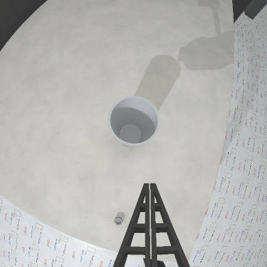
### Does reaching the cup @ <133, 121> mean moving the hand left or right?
Easy: left.

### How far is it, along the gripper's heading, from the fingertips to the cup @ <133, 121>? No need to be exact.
Estimated 0.18 metres.

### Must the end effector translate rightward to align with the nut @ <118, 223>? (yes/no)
No.

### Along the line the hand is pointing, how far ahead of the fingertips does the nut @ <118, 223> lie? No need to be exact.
Approximately 0.03 metres.

